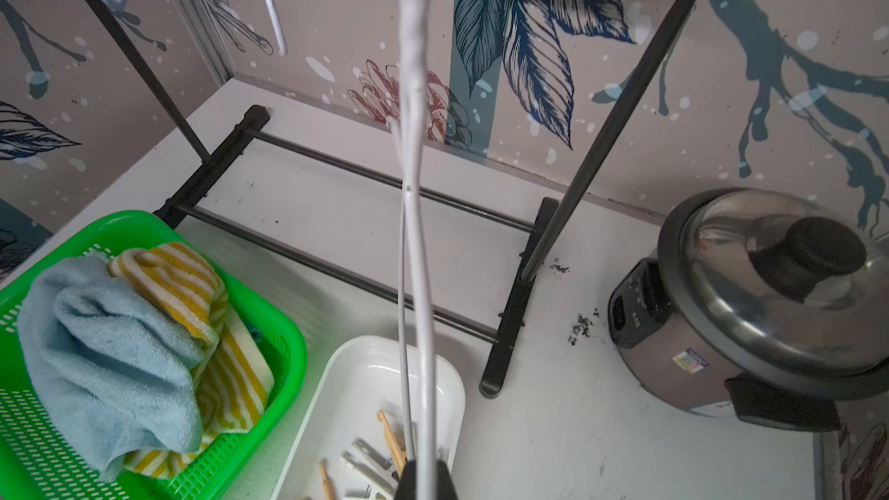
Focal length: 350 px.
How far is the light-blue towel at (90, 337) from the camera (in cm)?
33.1
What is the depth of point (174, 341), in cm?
34.9
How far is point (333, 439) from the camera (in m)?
0.420
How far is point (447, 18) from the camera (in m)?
0.520
